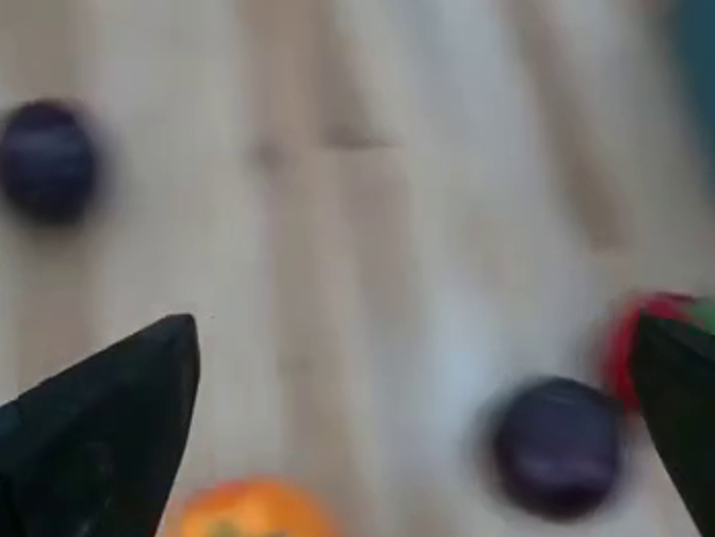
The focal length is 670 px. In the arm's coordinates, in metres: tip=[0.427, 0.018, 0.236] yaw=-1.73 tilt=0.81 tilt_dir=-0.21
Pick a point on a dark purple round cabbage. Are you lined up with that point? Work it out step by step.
Dark purple round cabbage: pixel (556, 425)
Spot straight below the gripper: (353, 482)
Error right in the picture: about 0.085 m
Error up in the picture: about 0.019 m
Picture right, in the arm's axes = (cos(yaw), sin(yaw)) = (cos(-1.73), sin(-1.73)) = (-0.159, -0.987)
Picture up, in the arm's axes = (-sin(yaw), cos(yaw)) = (0.987, -0.159)
Move = error right * picture right + error up * picture up = 0.085 * (-0.159, -0.987) + 0.019 * (0.987, -0.159) = (0.005, -0.087) m
New position = tip + move = (0.427, 0.018) + (0.005, -0.087) = (0.432, -0.069) m
Length of the move = sqrt(0.005^2 + (-0.087)^2) = 0.087 m
Lined up (within 0.02 m)? 0.087 >= 0.02, so no
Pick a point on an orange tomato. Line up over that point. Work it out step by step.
Orange tomato: pixel (248, 535)
Spot straight below the gripper: (353, 482)
Error right in the picture: about -0.044 m
Error up in the picture: about -0.025 m
Picture right, in the arm's axes = (cos(yaw), sin(yaw)) = (cos(-1.73), sin(-1.73)) = (-0.159, -0.987)
Picture up, in the arm's axes = (-sin(yaw), cos(yaw)) = (0.987, -0.159)
Move = error right * picture right + error up * picture up = -0.044 * (-0.159, -0.987) + (-0.025) * (0.987, -0.159) = (-0.018, 0.047) m
New position = tip + move = (0.427, 0.018) + (-0.018, 0.047) = (0.409, 0.065) m
Length of the move = sqrt((-0.018)^2 + 0.047^2) = 0.050 m
Already lined up (within 0.02 m)? 0.050 >= 0.02, so no
